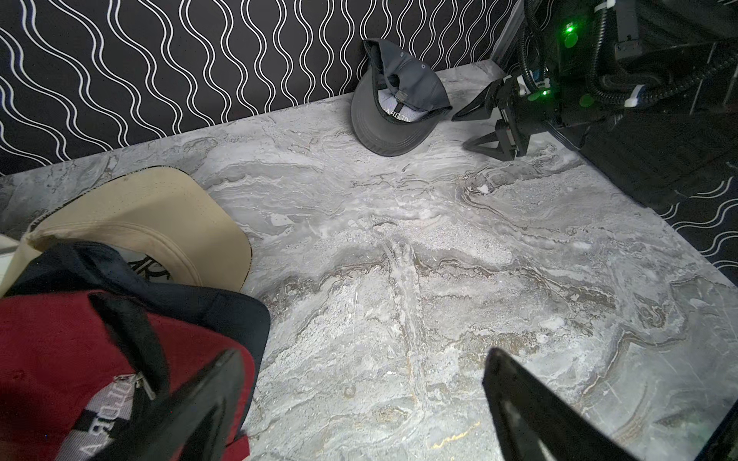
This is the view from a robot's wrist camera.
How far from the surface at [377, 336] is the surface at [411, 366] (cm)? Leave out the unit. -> 5.2
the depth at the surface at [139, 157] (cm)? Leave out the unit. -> 41.0
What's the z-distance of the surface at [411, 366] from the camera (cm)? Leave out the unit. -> 31.7
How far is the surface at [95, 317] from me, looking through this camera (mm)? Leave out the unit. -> 176
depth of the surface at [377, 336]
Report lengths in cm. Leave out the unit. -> 32.8
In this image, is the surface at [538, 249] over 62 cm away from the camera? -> no
